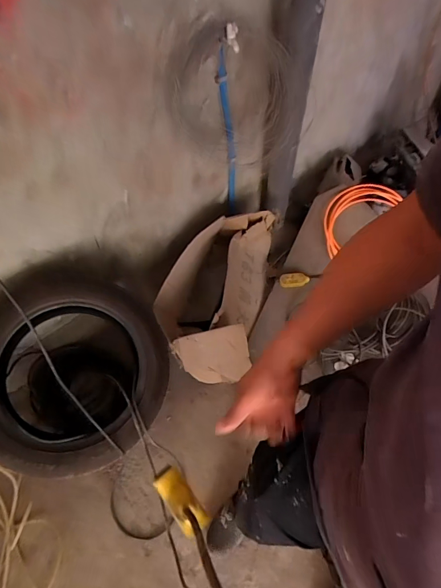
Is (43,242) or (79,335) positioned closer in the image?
(43,242)

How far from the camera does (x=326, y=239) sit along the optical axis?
1.575 metres

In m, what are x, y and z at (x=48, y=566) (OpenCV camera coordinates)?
(-0.507, 0.800, 1.053)

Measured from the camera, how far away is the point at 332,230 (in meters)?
1.574

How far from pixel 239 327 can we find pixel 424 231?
3.347 ft

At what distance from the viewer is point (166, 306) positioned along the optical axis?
4.672ft

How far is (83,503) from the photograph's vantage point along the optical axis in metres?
1.175

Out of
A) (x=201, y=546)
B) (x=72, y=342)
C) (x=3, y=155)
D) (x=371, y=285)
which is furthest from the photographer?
(x=72, y=342)

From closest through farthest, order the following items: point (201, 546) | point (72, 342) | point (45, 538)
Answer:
1. point (201, 546)
2. point (45, 538)
3. point (72, 342)

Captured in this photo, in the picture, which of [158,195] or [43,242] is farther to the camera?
[158,195]

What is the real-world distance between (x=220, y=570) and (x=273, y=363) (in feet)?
3.171

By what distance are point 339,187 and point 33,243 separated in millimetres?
1252

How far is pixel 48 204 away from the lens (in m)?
1.155

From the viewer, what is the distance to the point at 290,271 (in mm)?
1671

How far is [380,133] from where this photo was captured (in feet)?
6.755

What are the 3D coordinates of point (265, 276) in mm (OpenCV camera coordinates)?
(212, -81, 1674)

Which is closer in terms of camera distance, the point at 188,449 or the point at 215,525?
the point at 215,525

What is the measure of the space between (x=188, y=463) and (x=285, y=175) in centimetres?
118.8

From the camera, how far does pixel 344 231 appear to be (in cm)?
160.2

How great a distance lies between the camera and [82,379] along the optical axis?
4.554ft

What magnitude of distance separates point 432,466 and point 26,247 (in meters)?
1.235

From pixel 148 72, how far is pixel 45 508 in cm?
140.9

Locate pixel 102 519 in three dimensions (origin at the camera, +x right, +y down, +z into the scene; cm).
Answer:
(-37.9, 72.2, 114.8)
